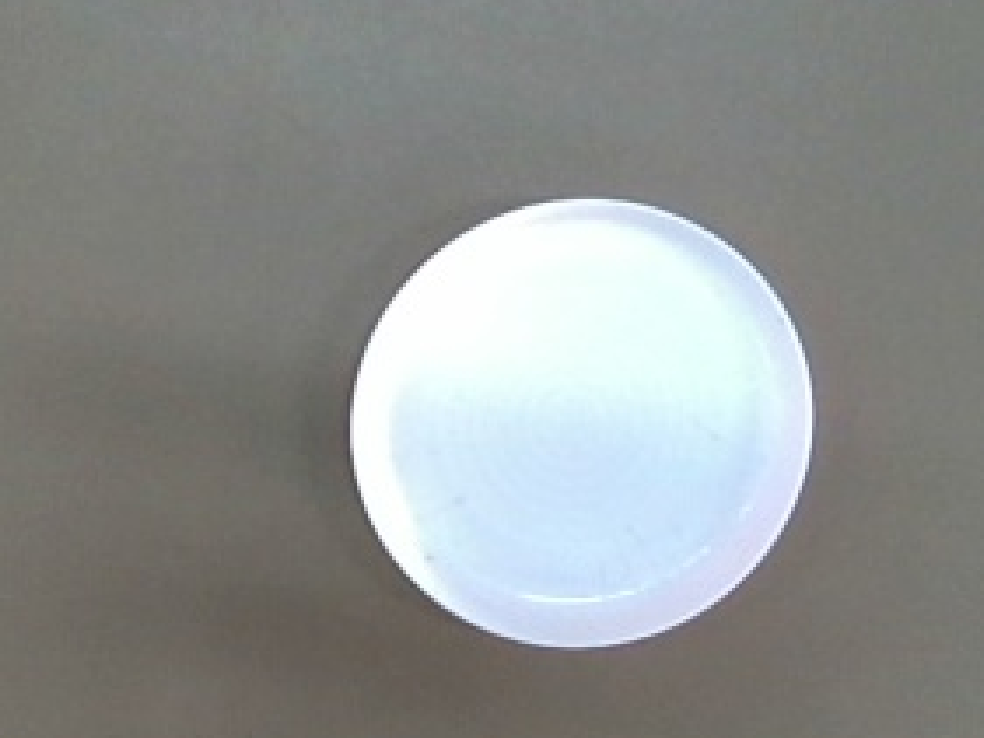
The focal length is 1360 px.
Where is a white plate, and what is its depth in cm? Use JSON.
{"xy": [583, 393], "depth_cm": 56.2}
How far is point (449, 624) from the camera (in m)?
0.590
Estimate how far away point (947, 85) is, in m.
0.529
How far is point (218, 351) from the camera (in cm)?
57.0
